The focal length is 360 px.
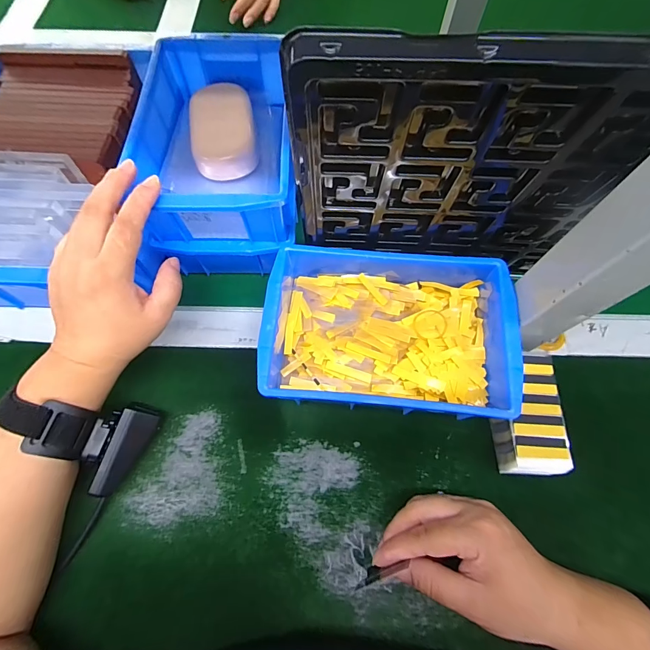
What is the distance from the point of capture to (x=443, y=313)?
1.059ft

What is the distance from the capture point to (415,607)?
267 millimetres

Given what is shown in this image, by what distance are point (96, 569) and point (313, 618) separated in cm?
17.0

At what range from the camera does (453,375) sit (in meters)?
0.296

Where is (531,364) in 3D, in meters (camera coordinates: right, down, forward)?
(0.184, 0.035, 0.319)

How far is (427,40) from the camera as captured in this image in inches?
5.63

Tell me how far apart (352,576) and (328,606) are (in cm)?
2.6

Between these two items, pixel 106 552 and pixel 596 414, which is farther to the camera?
pixel 596 414

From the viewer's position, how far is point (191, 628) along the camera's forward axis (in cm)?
25.9

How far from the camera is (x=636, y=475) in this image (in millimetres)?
296

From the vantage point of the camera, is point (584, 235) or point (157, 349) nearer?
point (584, 235)

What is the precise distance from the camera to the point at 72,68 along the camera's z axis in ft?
1.273

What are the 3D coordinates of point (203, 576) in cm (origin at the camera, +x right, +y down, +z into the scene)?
(-9.3, 19.3, 27.4)

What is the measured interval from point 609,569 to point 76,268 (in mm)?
451

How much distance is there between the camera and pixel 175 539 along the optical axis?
0.285 m

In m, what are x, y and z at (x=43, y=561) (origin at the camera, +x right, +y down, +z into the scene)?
(-0.199, 0.167, 0.252)

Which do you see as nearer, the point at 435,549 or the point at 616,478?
the point at 435,549

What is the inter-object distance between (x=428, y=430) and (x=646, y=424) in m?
0.195

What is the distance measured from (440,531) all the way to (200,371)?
0.239 metres

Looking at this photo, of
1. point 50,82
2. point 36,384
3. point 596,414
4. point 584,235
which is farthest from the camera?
point 50,82

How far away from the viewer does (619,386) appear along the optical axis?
1.103 feet

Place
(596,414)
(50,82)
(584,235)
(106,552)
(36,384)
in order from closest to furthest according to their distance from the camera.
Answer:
(584,235), (36,384), (106,552), (596,414), (50,82)

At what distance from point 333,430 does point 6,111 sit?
1.518 ft
